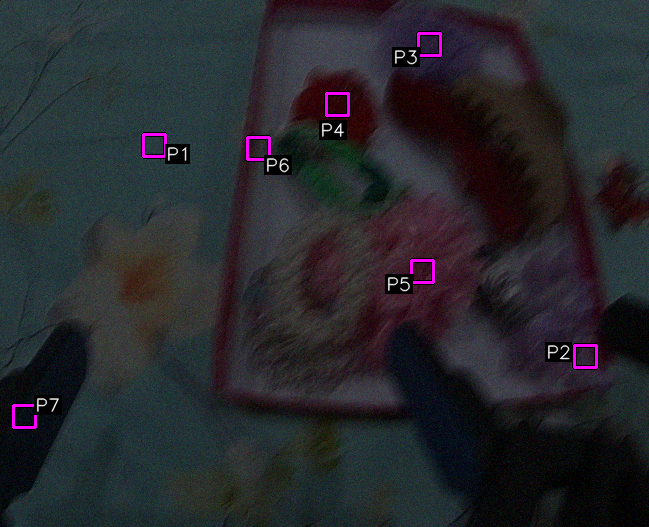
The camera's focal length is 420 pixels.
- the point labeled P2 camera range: 8.1 inches.
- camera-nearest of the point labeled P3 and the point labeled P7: The point labeled P7.
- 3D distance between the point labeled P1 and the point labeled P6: 2.8 inches.
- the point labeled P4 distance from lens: 9.5 inches.
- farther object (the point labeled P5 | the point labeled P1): The point labeled P1.
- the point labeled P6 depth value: 9.7 inches.
